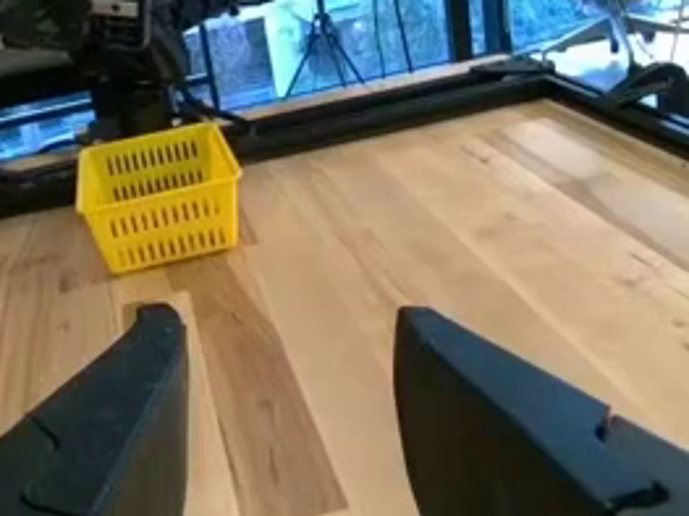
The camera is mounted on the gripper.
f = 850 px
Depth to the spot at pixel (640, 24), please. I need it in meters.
3.809 meters
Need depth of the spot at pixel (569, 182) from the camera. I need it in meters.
0.628 meters
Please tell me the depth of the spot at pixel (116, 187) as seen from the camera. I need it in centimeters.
65.4 centimeters
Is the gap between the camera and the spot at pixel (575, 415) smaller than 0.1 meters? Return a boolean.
true
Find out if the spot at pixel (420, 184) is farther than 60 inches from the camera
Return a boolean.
false
